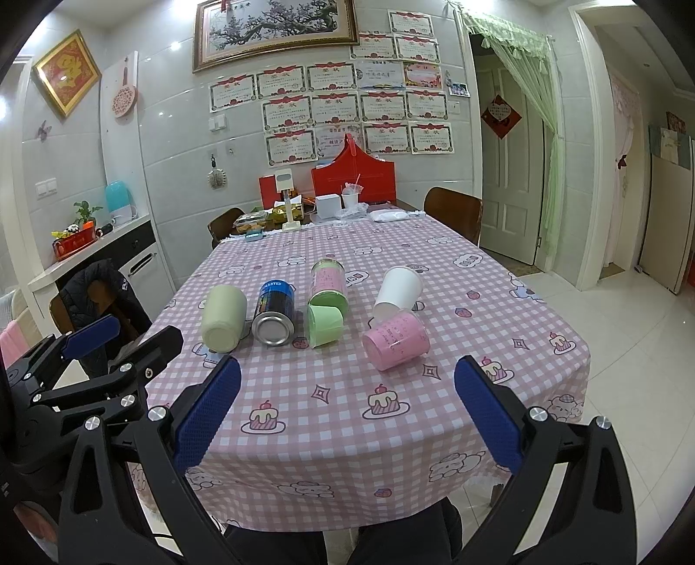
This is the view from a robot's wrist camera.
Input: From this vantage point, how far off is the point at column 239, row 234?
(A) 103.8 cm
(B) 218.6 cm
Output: (A) 103.8 cm
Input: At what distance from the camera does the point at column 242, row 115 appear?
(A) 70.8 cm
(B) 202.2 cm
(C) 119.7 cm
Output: (C) 119.7 cm
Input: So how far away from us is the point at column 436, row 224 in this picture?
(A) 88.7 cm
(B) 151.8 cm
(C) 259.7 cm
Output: (A) 88.7 cm
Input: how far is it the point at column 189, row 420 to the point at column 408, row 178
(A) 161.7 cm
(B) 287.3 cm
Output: (A) 161.7 cm
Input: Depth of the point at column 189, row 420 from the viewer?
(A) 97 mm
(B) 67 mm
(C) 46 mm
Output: (B) 67 mm
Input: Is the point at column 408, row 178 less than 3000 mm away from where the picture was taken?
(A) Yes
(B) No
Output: (A) Yes
